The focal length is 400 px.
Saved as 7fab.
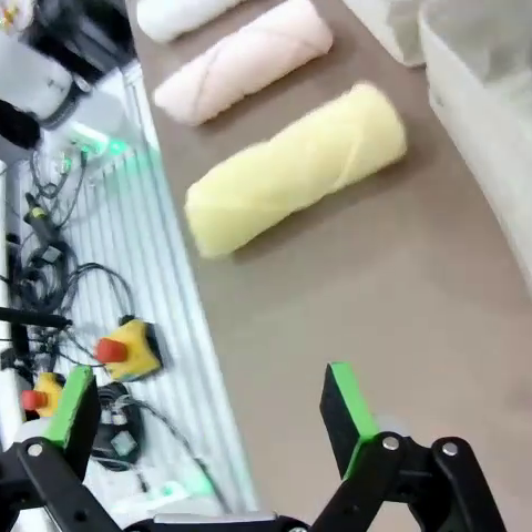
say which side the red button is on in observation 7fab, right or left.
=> left
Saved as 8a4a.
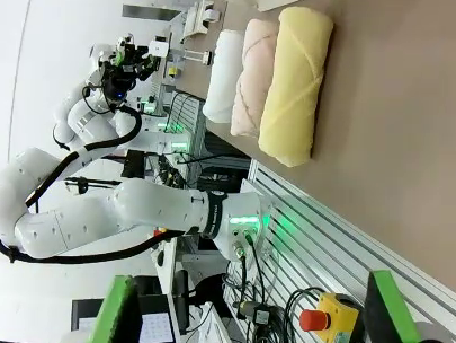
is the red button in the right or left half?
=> right
